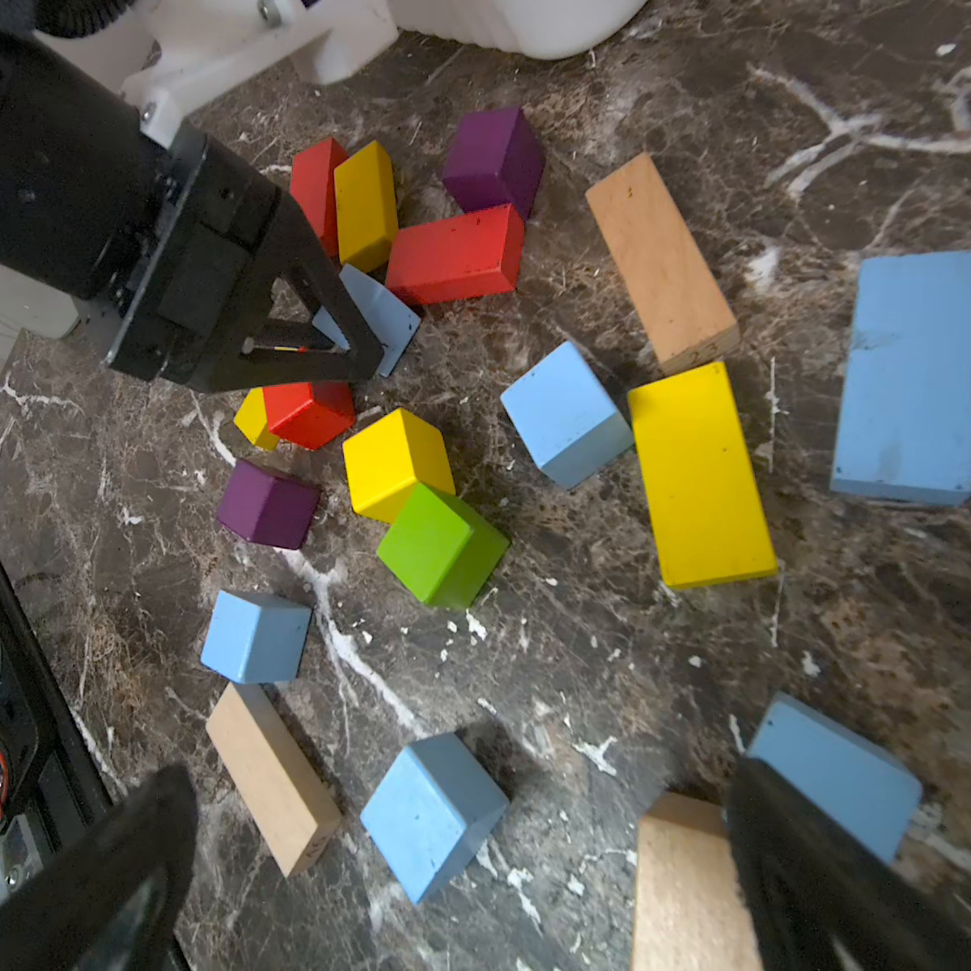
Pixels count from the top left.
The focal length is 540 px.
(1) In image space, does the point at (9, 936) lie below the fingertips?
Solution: Yes
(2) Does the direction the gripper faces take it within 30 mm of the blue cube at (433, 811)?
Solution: No
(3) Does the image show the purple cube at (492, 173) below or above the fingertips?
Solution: Above
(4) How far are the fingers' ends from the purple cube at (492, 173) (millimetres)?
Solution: 201 mm
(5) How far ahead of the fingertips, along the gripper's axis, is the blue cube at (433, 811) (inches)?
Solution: 1.7 in
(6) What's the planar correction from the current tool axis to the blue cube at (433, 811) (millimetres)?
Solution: 9 mm left, 70 mm down
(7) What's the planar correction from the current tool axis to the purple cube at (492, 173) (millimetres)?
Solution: 11 mm right, 93 mm up
